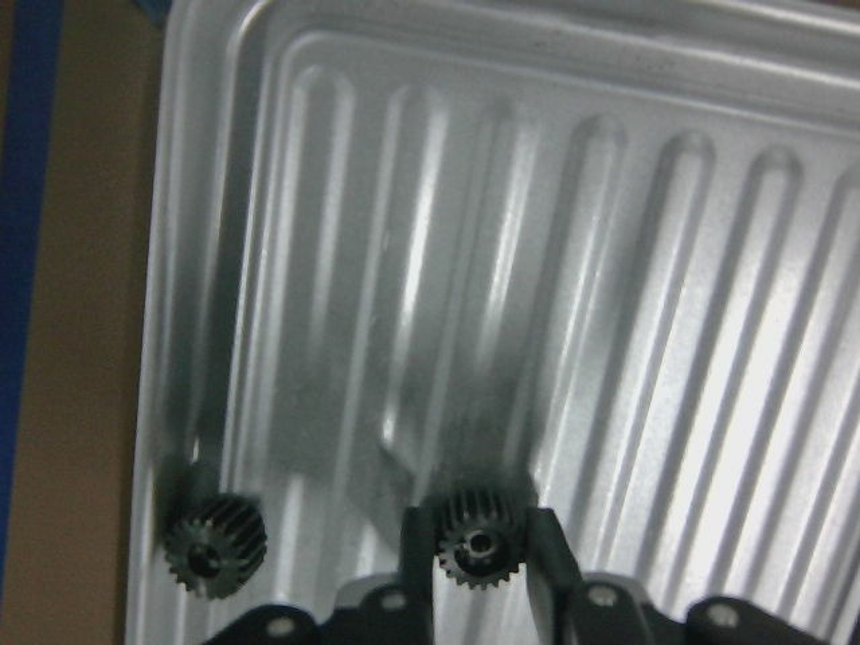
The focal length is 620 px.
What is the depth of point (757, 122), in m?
0.137
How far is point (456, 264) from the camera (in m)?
0.143
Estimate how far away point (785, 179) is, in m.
0.140
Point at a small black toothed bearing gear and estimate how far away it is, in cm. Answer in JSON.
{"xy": [217, 544], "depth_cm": 14.3}
